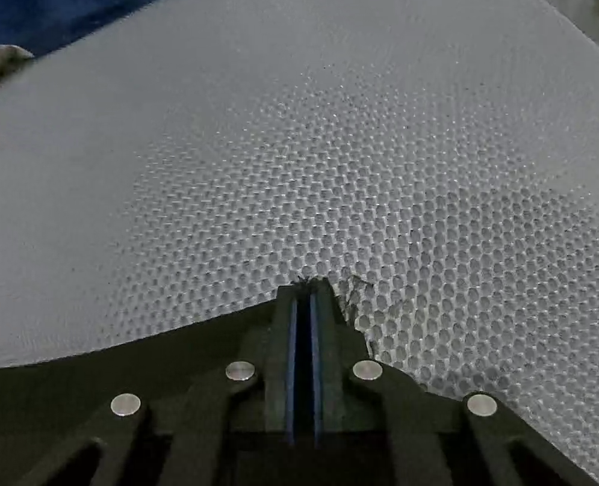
Looking through the camera, the mat at 307,126 is about 193 mm away.
Between pixel 582,310 and pixel 338,141, the object deeper in the scene is pixel 338,141.
The estimated depth of pixel 208,30 from the camera is 256 mm.
From the camera's viewpoint, the closer of pixel 289,74 and pixel 180,255 is pixel 180,255.
Comparing pixel 210,77 and pixel 197,270, the smaller distance from the camera belongs to pixel 197,270.
The direct distance between pixel 180,255 and the mat at 307,126 works out to 95 mm.
